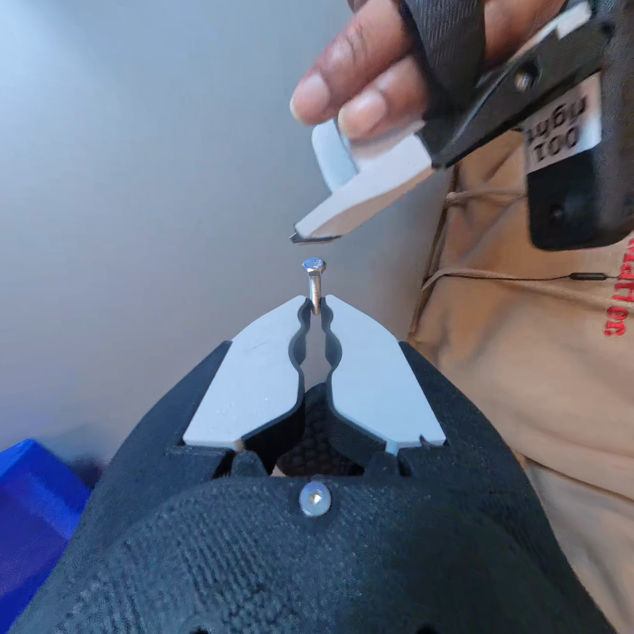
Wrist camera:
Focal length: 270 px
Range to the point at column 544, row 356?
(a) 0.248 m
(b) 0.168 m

a

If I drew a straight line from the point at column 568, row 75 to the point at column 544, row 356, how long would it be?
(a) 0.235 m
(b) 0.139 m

a

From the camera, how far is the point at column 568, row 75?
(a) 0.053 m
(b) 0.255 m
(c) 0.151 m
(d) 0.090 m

d

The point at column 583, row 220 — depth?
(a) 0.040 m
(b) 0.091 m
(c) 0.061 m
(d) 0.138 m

d

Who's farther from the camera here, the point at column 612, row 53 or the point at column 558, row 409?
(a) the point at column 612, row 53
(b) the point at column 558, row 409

b

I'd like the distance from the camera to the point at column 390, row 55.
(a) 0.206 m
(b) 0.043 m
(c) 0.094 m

c

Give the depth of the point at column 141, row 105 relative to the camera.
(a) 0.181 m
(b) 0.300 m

a

